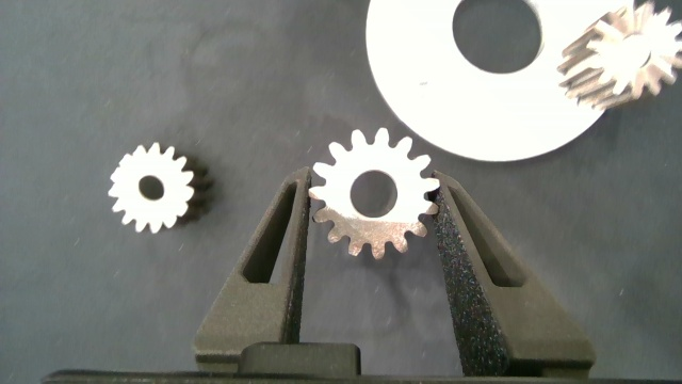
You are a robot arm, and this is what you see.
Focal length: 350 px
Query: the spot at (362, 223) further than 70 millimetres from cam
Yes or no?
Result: yes
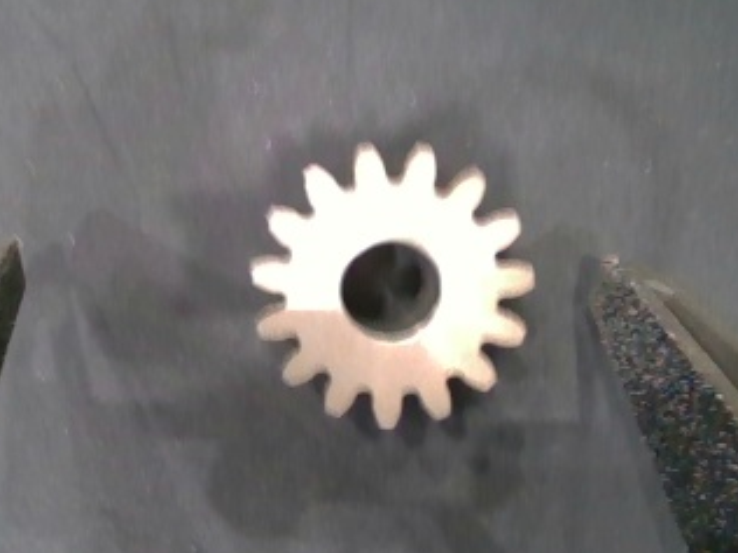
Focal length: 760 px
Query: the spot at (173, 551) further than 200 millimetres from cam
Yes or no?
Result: no
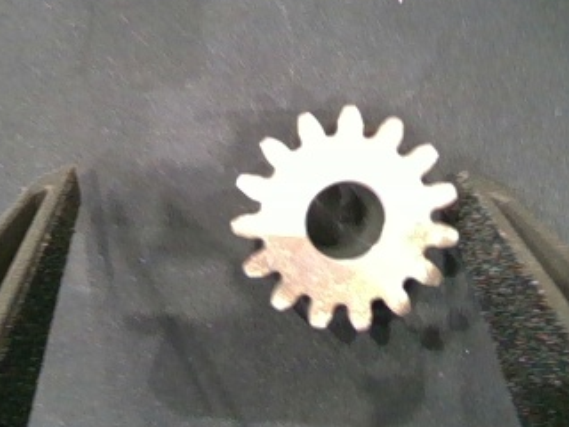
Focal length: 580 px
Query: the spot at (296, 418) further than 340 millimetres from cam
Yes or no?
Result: no
